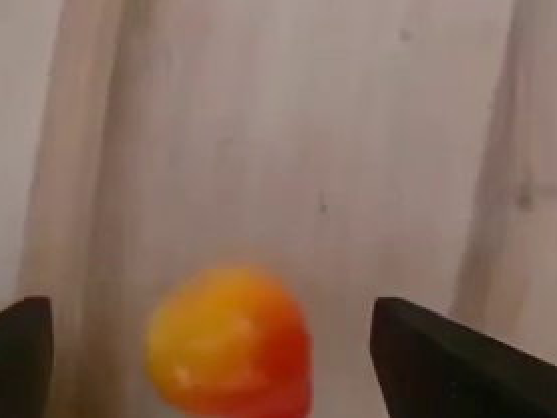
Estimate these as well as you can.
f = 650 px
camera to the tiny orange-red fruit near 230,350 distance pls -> Roughly 11.1 centimeters.
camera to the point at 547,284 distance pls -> Roughly 14.2 centimeters.
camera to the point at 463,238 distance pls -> Roughly 14.1 centimeters.
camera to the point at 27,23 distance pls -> Roughly 13.3 centimeters.
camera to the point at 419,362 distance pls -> Roughly 9.5 centimeters.
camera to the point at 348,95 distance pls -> Roughly 13.8 centimeters.
